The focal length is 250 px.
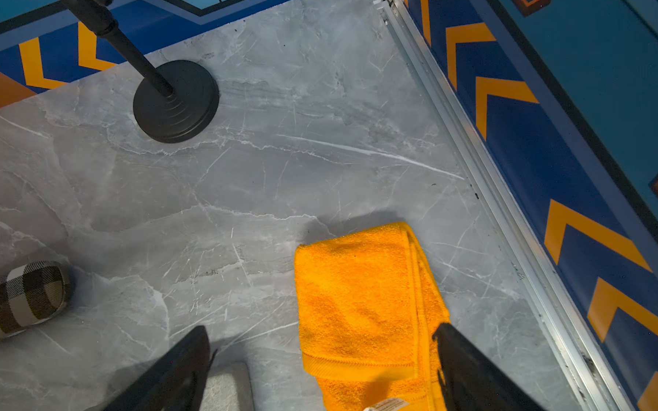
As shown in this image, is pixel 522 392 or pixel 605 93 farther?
pixel 605 93

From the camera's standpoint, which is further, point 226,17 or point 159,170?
point 226,17

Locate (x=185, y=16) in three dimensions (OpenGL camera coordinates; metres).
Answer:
(-0.215, 0.263, -0.356)

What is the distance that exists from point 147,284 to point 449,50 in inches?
19.34

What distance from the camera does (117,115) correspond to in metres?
0.34

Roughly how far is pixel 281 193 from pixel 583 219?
319 millimetres

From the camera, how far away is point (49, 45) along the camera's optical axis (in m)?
0.33

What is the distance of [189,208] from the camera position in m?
0.30

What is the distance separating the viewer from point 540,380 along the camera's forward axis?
0.24 metres

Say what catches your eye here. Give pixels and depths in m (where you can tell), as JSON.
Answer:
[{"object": "towel", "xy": [356, 295], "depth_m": 0.244}, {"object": "plaid case", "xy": [21, 300]}]

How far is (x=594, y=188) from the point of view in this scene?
0.24m

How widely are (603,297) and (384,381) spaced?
242mm

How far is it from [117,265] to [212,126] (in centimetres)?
19.6

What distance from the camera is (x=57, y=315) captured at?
0.28m

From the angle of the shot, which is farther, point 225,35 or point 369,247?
point 225,35

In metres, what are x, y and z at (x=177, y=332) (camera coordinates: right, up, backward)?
(-0.168, -0.130, -0.272)

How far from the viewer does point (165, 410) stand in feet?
0.21

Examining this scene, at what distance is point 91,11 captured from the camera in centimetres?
20.9
